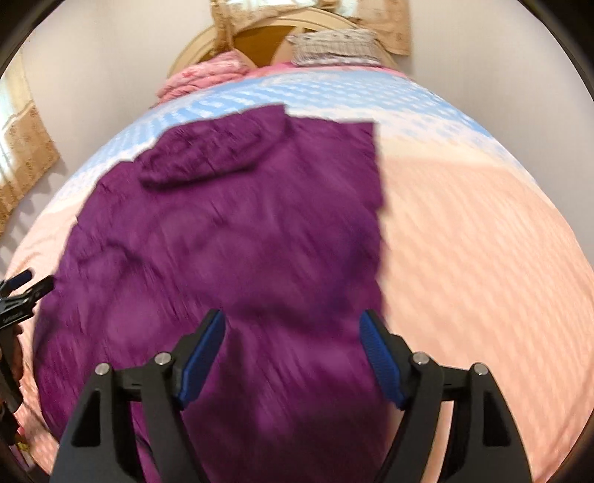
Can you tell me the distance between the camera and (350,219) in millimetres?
156

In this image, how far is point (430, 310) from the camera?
5.06 inches

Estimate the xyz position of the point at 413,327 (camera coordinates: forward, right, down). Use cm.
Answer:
(12.4, 7.8, 4.7)

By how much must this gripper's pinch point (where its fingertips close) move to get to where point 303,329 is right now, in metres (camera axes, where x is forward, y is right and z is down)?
(-0.008, 0.006, 0.006)

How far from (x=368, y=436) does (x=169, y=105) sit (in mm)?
1365

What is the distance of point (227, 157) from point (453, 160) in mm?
310

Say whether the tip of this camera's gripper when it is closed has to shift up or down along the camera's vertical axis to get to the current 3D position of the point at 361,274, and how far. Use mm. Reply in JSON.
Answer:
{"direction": "up", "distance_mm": 23}

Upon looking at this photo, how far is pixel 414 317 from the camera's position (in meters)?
0.128

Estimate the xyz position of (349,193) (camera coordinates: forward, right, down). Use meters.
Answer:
(0.172, 0.047, -0.047)

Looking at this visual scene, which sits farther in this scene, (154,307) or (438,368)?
(154,307)

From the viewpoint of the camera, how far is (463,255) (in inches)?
5.86

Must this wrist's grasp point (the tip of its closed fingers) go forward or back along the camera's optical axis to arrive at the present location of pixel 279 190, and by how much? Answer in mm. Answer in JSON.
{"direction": "forward", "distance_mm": 57}

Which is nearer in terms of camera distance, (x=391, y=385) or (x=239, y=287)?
(x=391, y=385)

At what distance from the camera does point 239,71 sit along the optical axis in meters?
1.051

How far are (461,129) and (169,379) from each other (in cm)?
56.6

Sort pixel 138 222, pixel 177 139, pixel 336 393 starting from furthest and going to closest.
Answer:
pixel 177 139 → pixel 138 222 → pixel 336 393

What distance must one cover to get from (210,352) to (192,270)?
0.081 m

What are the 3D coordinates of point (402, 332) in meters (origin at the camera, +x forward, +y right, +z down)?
(0.124, 0.070, 0.049)

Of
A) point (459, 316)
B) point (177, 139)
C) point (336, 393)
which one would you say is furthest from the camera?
point (177, 139)

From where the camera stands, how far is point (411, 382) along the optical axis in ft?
0.198

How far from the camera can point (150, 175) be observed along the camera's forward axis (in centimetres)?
24.5

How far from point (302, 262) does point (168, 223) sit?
14.4cm

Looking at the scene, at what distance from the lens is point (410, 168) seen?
237 millimetres

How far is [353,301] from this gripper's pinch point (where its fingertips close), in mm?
38

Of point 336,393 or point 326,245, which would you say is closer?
point 336,393

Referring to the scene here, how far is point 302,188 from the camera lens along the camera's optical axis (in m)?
0.181

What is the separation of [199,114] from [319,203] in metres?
0.610
